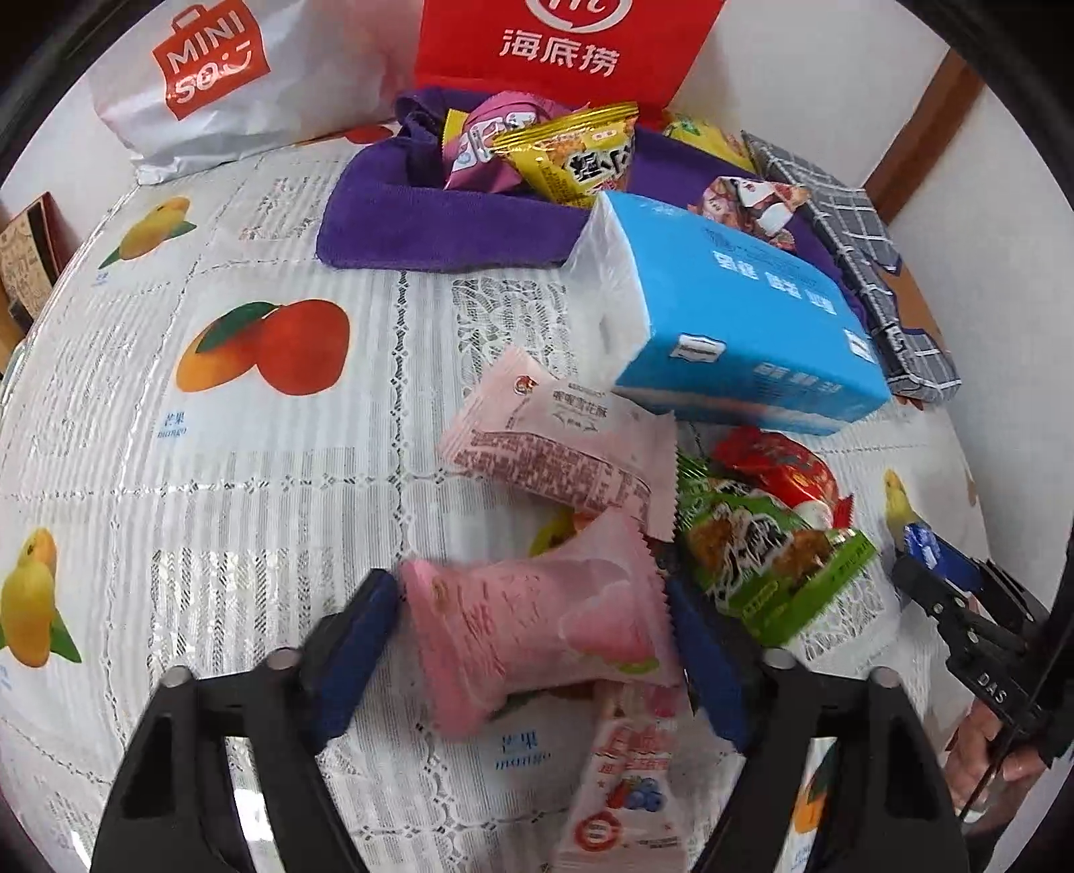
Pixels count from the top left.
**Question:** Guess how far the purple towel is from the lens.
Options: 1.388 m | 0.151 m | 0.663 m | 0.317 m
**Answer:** 0.151 m

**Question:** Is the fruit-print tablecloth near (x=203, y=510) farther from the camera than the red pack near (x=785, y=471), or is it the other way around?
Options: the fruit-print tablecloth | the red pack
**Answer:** the red pack

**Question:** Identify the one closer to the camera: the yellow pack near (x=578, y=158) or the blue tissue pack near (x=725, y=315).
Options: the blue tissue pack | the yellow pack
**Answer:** the blue tissue pack

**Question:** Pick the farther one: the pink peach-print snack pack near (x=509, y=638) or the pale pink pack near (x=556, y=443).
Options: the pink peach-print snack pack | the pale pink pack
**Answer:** the pale pink pack

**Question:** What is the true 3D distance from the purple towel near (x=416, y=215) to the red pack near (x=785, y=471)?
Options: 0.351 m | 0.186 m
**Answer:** 0.186 m

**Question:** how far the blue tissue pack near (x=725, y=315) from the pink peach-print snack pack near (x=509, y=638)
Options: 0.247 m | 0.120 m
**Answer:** 0.120 m

